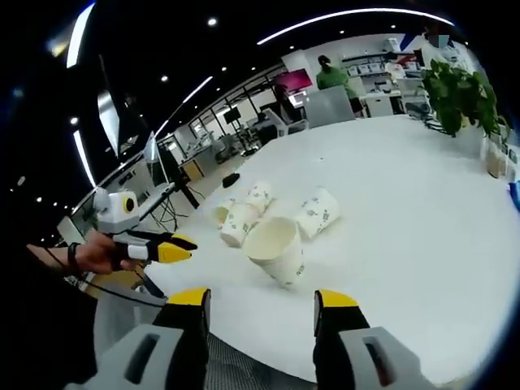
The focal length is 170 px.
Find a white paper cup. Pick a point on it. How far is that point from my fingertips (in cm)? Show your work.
Where the fingertips would meet: at (275, 276), depth ≈ 12.8 cm
White paper cup: at (318, 211), depth ≈ 29.2 cm
Ahead = object depth − fingertip depth = 29.2 − 12.8 = 16.4 cm
Right of the fingertips ≈ 9.1 cm
Down from the fingertips ≈ -4.6 cm
Total distance = √(ahead² + right² + down²) = √(16.4² + 9.1² + (-4.6)²) = 19.3 cm
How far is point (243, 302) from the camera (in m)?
0.25
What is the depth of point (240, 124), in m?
4.68
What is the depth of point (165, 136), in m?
5.12
